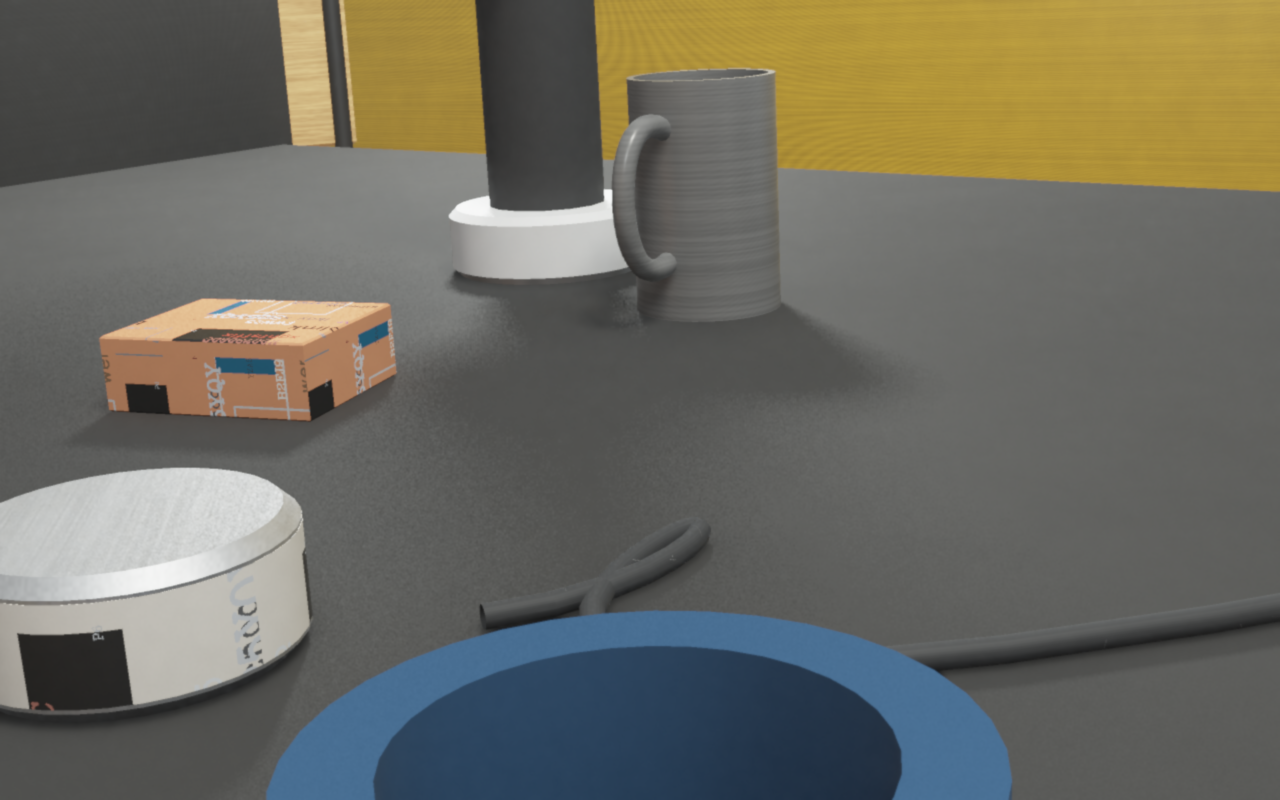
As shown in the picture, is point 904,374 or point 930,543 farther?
point 904,374

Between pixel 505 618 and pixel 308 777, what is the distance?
16.7cm

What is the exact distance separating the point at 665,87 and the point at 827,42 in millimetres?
2972

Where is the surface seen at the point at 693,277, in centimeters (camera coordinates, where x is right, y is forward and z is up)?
(2.4, 71.7, 5.5)

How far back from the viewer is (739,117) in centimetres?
70.1

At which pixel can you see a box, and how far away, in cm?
[249, 359], 59.1 cm

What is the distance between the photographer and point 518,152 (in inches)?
32.47

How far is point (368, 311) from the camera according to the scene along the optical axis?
0.632 metres

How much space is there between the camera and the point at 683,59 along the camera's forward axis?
3740 millimetres

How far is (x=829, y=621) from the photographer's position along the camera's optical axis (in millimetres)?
394

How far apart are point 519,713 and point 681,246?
1.530ft

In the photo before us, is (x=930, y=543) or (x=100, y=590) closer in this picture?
(x=100, y=590)

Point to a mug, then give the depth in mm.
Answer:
[700, 194], 706 mm

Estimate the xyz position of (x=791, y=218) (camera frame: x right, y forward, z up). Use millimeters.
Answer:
(93, 988, 112)

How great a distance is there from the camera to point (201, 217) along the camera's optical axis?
1.111 metres

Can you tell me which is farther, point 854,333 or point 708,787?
point 854,333

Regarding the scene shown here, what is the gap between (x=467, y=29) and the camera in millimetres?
3991

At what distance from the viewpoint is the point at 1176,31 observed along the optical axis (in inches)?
126.90

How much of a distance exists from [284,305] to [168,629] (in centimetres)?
31.2
